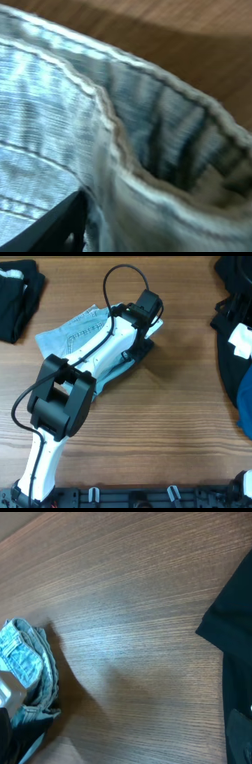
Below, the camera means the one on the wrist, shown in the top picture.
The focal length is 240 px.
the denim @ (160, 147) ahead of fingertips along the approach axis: 0.013 m.
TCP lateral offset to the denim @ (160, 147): Right: 0.004 m.
